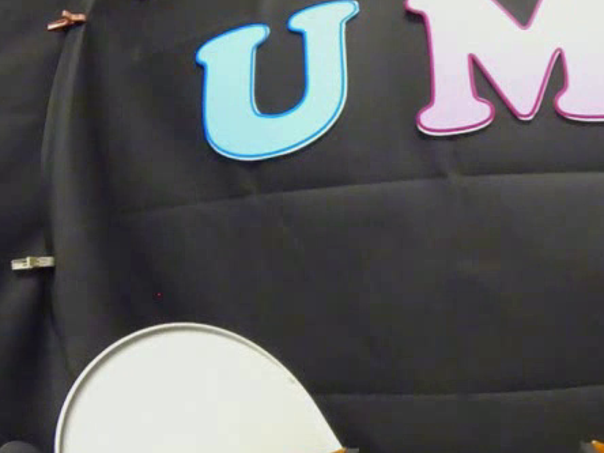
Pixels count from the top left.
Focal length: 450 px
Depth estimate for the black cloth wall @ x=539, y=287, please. 0.581 m
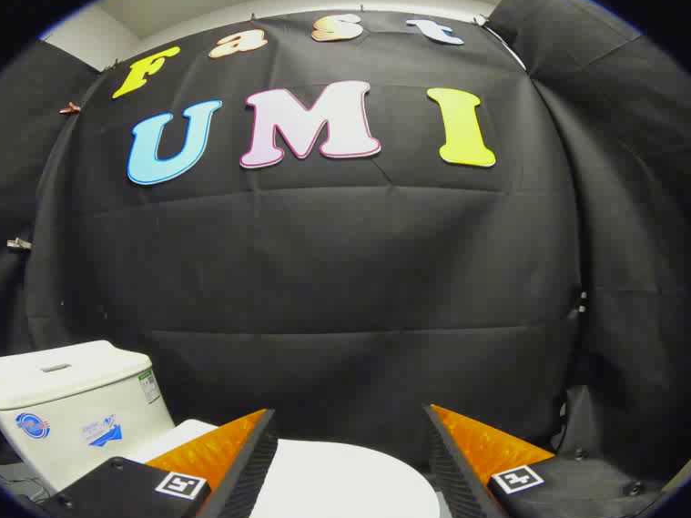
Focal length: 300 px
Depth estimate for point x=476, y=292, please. 0.665 m
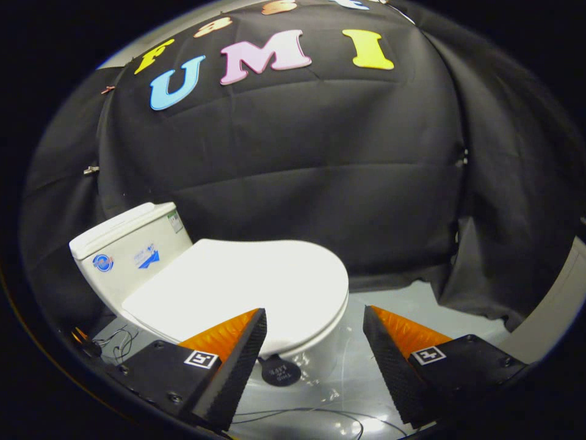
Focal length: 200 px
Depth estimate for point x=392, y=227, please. 0.709 m
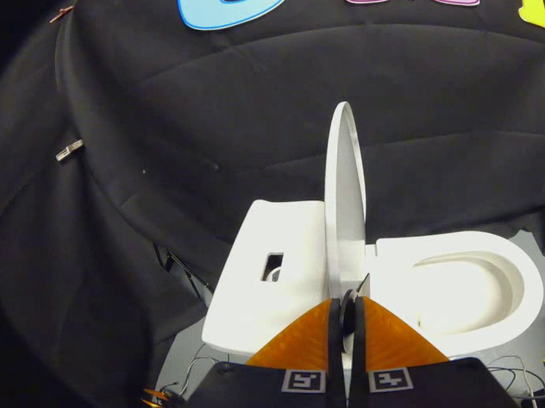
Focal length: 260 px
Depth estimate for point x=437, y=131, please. 0.591 m
